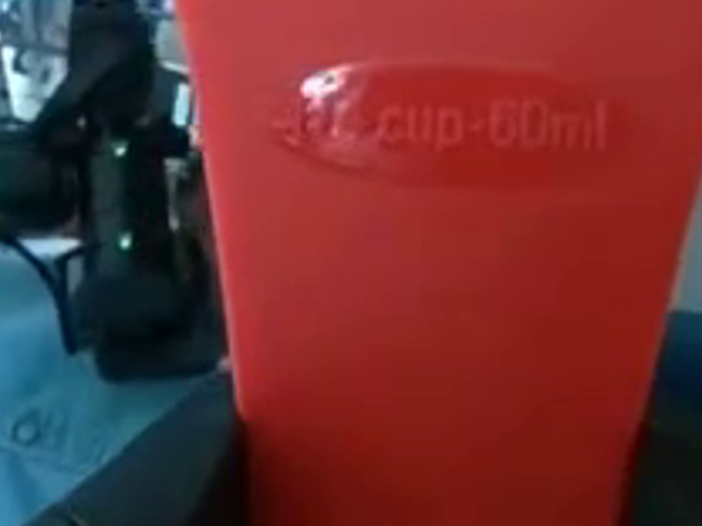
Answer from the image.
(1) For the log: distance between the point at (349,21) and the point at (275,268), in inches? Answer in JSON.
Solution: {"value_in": 0.7}
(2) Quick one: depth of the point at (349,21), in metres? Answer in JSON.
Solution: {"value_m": 0.069}
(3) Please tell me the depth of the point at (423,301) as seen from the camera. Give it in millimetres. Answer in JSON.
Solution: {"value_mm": 79}
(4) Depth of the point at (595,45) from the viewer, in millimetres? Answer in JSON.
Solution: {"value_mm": 69}
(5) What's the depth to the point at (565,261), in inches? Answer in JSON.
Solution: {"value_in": 3.0}
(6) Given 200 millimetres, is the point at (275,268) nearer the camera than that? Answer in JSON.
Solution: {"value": true}
